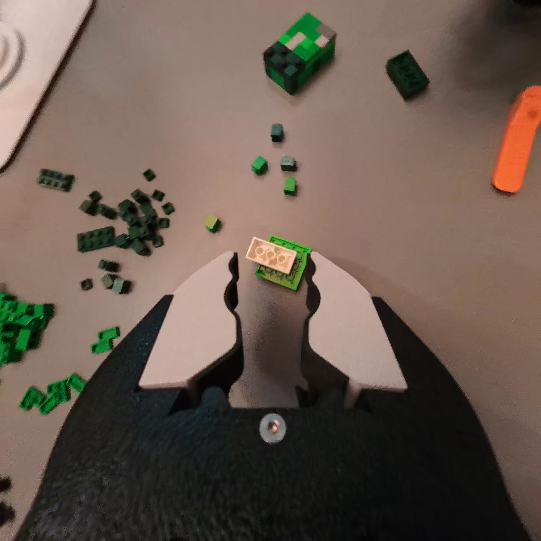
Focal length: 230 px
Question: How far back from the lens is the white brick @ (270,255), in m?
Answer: Approx. 0.159 m

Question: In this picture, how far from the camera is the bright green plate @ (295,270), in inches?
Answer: Approx. 6.4 in

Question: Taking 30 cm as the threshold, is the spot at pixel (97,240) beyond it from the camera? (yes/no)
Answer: No

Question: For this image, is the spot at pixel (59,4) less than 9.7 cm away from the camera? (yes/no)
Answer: No

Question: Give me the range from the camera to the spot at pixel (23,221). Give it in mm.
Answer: Approx. 206 mm

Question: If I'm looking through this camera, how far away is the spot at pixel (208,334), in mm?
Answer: Approx. 76 mm

